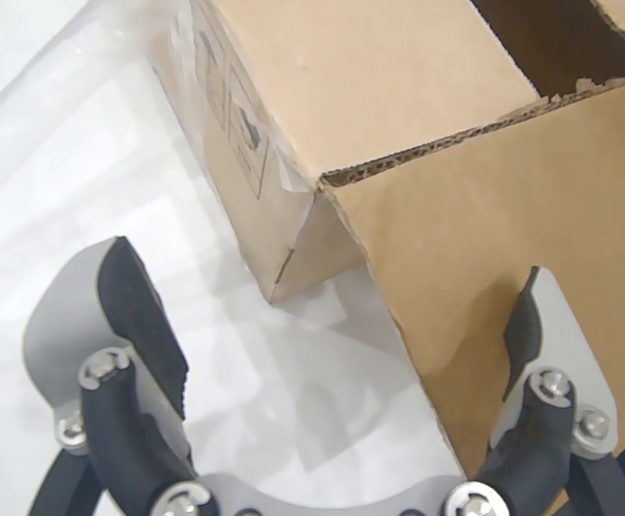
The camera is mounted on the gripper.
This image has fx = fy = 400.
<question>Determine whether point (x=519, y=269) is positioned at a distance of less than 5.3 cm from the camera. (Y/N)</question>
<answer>N</answer>
